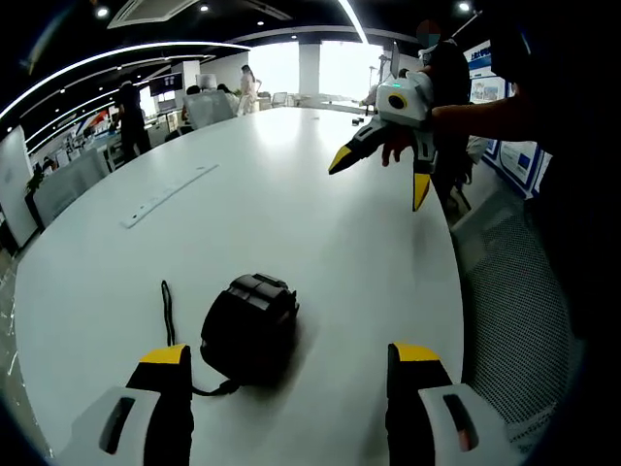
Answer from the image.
Estimate the distance between the camera and the tape measure at pixel (249, 329). [centimeters] Just the number.

12.2

Where along the depth axis is the power strip at pixel (167, 194), counting from the camera? [centimeters] Just the number.

39.5

Is it the case that pixel (207, 392) lies farther from the camera than pixel (321, 91)?

No.

Which of pixel (424, 203) and pixel (137, 316) is at the front, depth-wise?

pixel (137, 316)

How far back from the lens is pixel (199, 301)? [centimeters] Just the number.

21.5

How far does the camera sit from pixel (279, 249)? [centimeters] Just the number.

27.8

Please report the distance between the lens and pixel (301, 216). [centimeters] Just the number.

33.1

